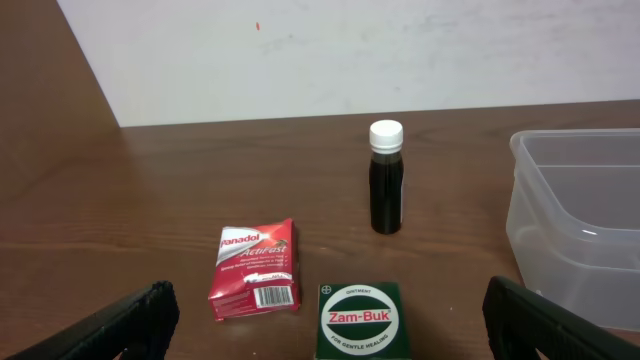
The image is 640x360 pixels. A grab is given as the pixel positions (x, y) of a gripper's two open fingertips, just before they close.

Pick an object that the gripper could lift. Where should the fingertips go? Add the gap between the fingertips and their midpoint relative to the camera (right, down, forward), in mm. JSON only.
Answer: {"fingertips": [[358, 158], [413, 157]], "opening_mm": 51, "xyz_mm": [59, -21, 306]}

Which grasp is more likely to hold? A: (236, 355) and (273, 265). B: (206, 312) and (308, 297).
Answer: B

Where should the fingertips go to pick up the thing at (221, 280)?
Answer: [[208, 309], [305, 287]]

